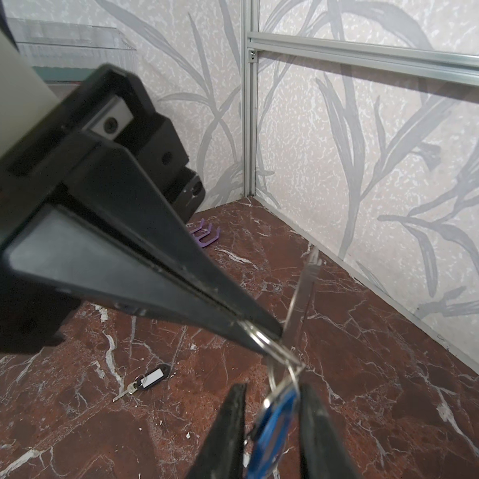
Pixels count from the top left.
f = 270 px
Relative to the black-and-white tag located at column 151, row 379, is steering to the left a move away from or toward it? toward
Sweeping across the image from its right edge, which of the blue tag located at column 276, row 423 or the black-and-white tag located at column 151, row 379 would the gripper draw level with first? the blue tag
